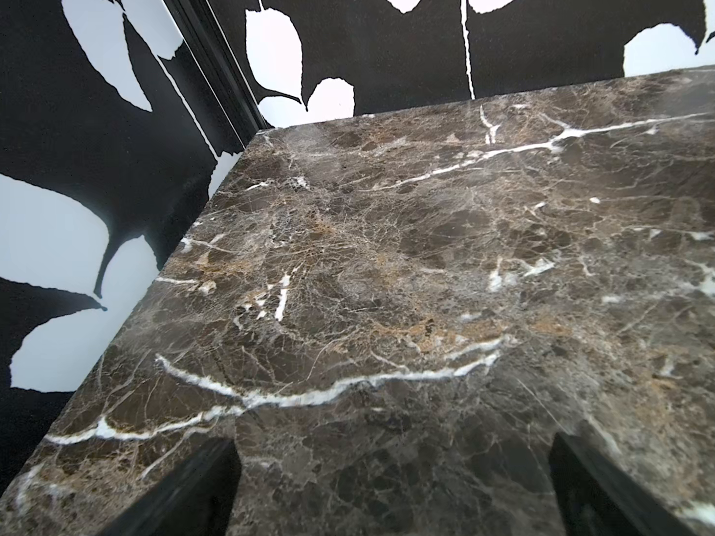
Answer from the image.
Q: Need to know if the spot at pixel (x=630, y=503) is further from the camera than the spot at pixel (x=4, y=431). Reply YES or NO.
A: NO.
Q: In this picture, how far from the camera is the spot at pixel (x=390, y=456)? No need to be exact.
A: Approximately 6 in.
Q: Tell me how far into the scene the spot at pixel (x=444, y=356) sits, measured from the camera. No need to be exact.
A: Roughly 7 in from the viewpoint.
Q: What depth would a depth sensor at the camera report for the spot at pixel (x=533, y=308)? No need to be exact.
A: 7 in or so.
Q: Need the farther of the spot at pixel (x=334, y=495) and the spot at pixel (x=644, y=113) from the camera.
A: The spot at pixel (x=644, y=113) is further away.
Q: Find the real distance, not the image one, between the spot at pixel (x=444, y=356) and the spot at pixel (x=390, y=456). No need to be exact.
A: It's about 2 in.
